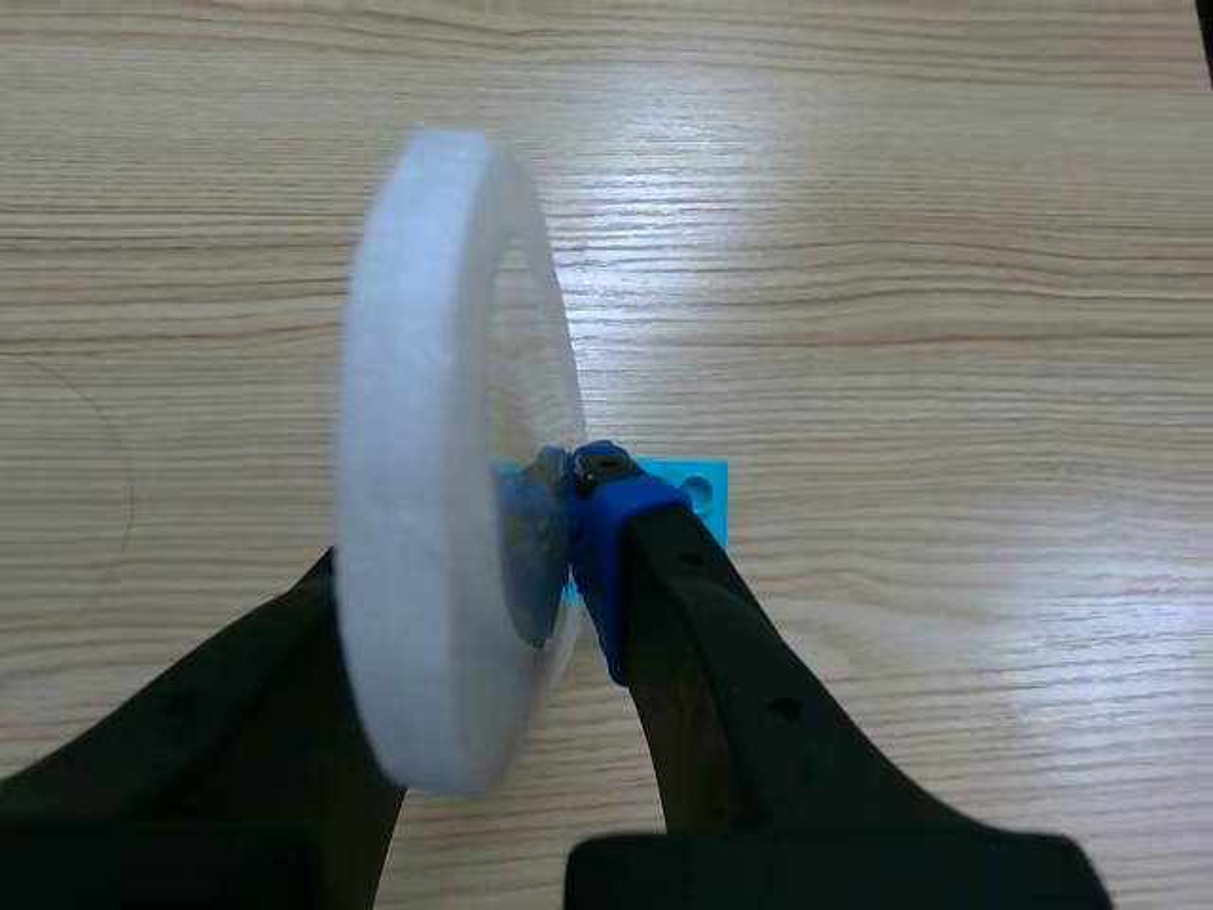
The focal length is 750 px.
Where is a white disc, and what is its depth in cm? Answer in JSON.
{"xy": [457, 361], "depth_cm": 6.4}
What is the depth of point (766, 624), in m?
0.080
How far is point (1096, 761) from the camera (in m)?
0.208
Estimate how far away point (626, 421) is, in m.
0.209
